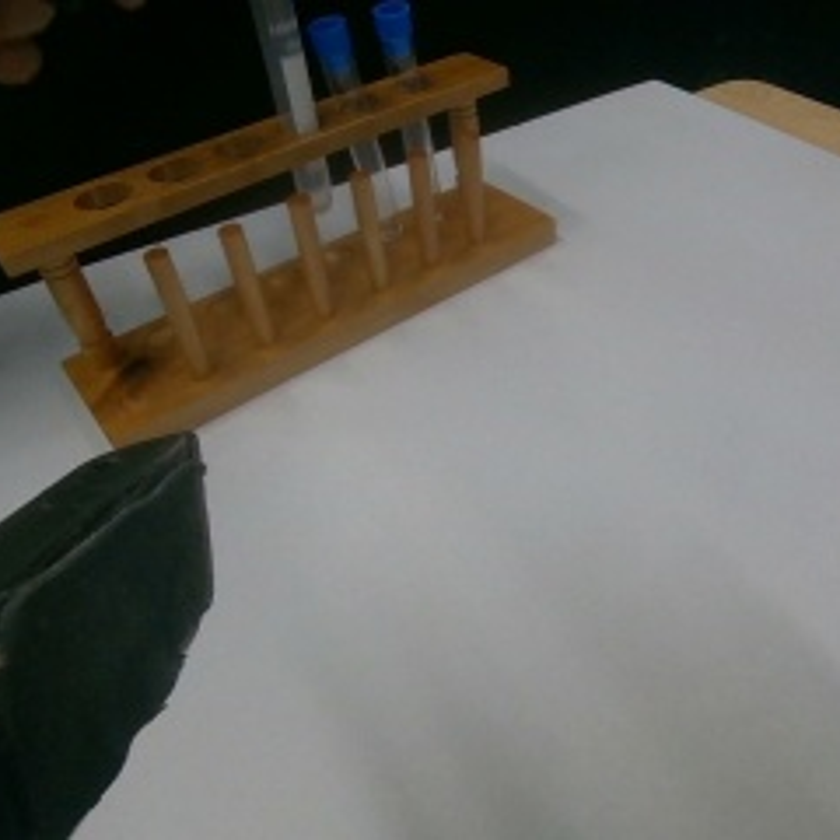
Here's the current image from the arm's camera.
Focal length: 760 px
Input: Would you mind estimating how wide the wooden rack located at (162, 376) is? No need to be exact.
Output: around 11 cm
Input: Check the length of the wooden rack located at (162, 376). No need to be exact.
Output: around 20 cm
